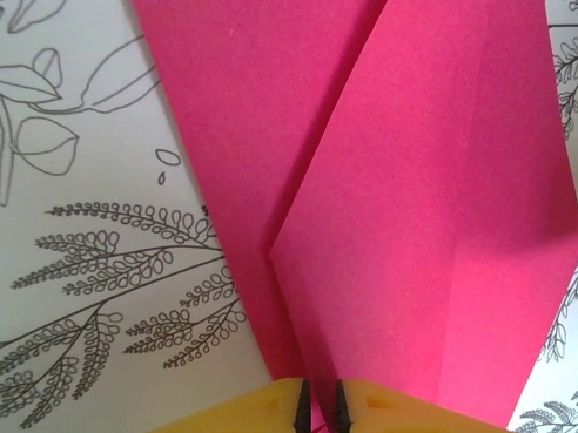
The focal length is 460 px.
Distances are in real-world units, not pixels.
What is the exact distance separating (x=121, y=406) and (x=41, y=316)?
0.02m

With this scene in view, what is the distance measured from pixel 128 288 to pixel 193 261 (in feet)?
0.04

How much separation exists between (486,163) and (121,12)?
0.275 ft

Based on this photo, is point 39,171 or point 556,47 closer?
point 39,171

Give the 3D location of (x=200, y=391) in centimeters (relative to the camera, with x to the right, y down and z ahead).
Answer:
(-1.8, 3.6, 9.3)

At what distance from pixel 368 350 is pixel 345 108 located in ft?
0.18

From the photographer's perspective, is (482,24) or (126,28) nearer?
(126,28)

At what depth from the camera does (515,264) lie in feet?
0.38

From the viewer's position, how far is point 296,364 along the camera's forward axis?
0.10 metres

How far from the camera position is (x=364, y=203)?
3.82 inches

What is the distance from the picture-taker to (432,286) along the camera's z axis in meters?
0.11

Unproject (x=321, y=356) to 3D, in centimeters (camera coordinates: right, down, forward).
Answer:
(0.7, 3.0, 9.8)

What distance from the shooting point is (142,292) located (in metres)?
0.09

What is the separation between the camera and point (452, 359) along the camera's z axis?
0.11m

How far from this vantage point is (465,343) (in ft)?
0.37

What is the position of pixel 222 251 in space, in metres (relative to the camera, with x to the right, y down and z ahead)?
(-0.013, 0.007, 0.090)

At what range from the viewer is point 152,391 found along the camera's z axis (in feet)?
0.29

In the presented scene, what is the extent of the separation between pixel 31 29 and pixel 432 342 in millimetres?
103

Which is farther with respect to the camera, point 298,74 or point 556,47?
point 556,47

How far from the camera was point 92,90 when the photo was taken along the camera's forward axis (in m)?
0.08

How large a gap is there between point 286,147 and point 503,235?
62 millimetres
